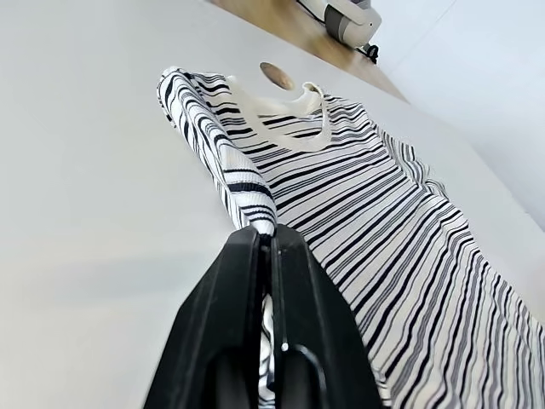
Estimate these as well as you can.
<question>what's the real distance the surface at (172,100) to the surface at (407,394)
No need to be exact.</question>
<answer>24 cm</answer>
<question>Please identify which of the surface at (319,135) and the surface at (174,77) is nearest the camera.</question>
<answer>the surface at (174,77)</answer>
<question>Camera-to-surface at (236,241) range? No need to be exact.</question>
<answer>8 cm</answer>
